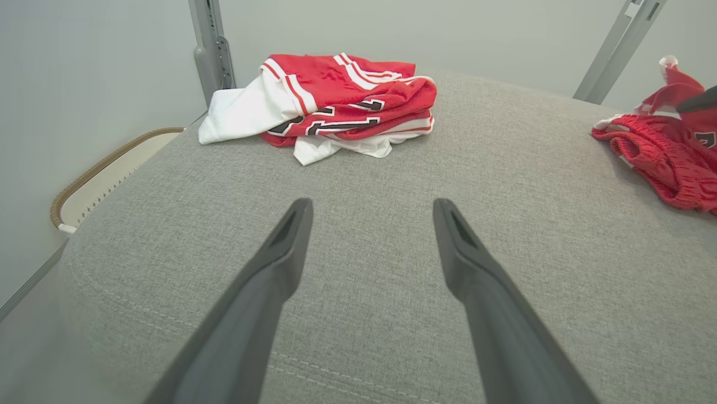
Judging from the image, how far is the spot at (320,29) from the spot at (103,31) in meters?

0.471 m

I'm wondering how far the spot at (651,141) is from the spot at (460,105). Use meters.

0.193 m

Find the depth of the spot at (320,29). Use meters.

0.777 m

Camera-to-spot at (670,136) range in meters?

0.268 m

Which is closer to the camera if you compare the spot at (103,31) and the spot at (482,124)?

the spot at (482,124)

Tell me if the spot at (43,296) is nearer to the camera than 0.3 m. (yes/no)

no

